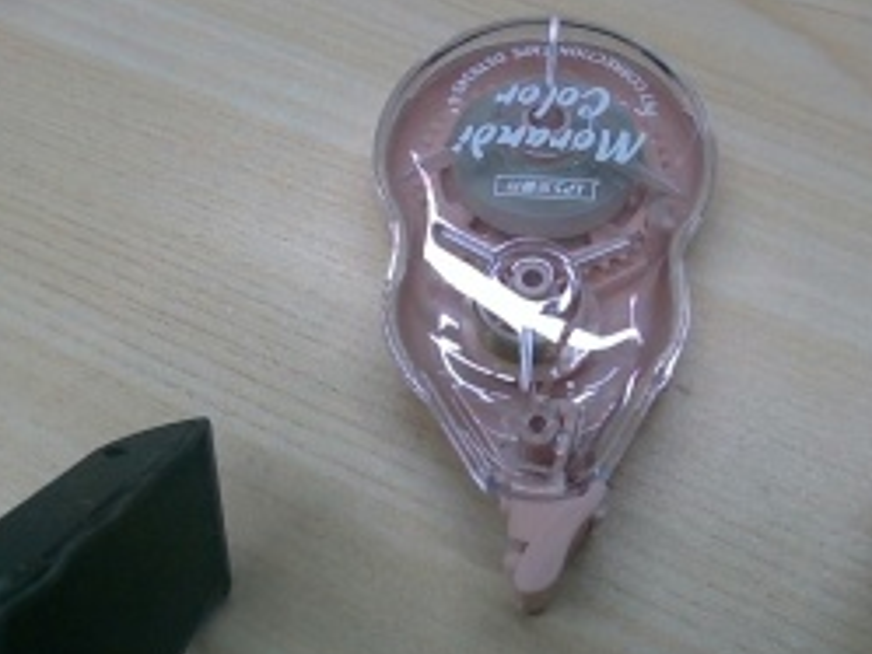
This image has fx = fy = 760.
| the correction tape dispenser width estimate | 4.3 cm |
| the correction tape dispenser depth (from camera) | 11.2 cm |
